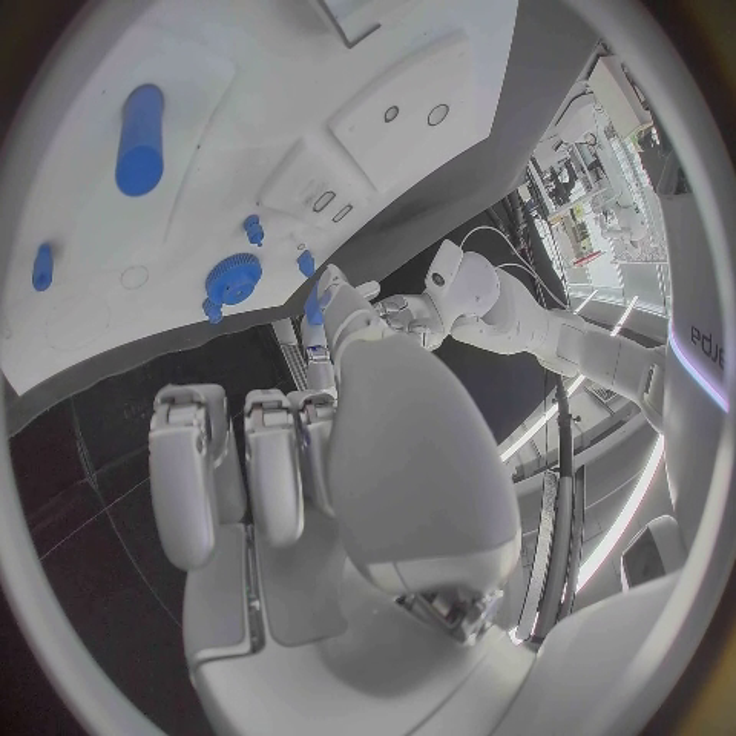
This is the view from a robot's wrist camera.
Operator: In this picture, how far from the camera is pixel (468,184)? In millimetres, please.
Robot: 297
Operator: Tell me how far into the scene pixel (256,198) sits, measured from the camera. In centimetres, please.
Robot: 12.8
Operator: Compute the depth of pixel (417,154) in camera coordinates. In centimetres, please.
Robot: 16.4
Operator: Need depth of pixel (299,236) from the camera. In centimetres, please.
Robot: 21.3
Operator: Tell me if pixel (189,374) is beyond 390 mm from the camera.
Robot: Yes.
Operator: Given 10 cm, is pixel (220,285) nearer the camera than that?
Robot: No.
